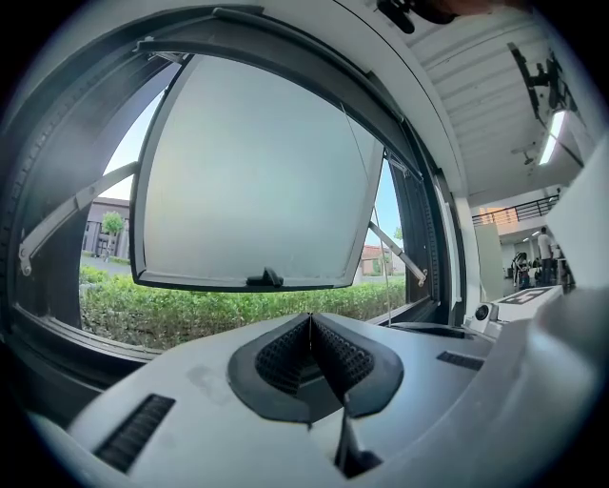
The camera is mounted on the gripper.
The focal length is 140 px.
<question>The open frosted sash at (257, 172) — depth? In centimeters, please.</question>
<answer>37.3 centimeters</answer>
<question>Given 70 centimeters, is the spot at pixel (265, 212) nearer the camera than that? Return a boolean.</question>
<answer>true</answer>
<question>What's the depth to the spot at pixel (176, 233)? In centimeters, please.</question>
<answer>29.9 centimeters</answer>
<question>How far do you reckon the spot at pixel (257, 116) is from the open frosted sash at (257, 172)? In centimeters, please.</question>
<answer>17.2 centimeters</answer>
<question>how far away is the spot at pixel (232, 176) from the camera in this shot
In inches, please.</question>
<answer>13.5 inches</answer>
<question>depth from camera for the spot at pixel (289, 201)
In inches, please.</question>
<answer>17.4 inches</answer>
